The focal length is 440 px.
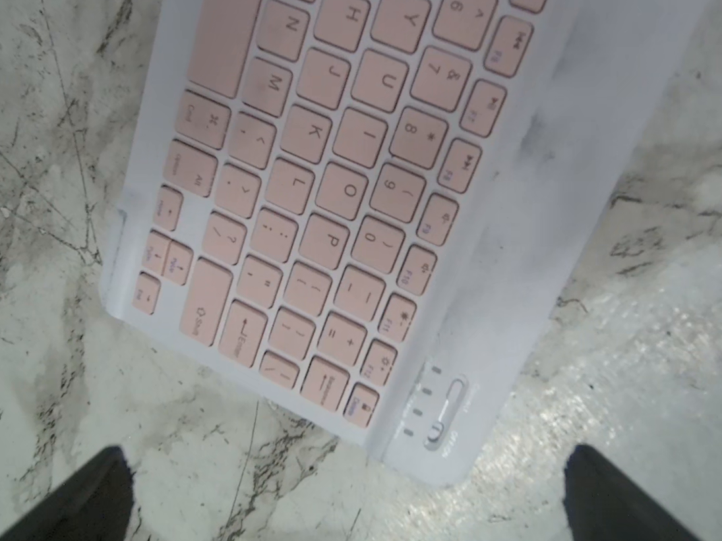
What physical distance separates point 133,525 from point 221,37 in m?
0.20

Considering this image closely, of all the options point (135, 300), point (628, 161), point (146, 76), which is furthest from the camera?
point (135, 300)

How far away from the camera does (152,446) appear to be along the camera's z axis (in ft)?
0.64

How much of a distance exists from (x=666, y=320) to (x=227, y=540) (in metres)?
0.18

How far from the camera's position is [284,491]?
7.23 inches

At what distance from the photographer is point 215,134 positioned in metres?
0.15

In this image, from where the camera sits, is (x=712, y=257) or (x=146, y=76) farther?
(x=146, y=76)

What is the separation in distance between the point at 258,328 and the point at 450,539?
10.1cm

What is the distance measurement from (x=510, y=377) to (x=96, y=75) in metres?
0.18

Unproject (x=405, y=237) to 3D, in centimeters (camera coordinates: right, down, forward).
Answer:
(1.5, -1.1, 14.9)

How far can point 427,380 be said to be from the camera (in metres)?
0.16

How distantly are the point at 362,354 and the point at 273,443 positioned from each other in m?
0.05

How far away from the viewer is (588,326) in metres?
0.14

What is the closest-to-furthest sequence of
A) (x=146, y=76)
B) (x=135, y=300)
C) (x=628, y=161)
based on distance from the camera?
1. (x=628, y=161)
2. (x=146, y=76)
3. (x=135, y=300)

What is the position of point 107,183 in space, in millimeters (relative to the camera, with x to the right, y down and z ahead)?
(-99, -32, 168)

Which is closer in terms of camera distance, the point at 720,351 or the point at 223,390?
the point at 720,351

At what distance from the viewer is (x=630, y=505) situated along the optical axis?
79 millimetres

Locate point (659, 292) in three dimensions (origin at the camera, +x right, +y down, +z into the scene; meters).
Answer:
(0.089, 0.005, 0.136)

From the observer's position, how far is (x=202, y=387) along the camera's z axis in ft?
0.59

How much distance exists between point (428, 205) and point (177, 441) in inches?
5.47

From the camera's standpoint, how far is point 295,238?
15.7 centimetres

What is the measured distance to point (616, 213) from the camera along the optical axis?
0.437 ft
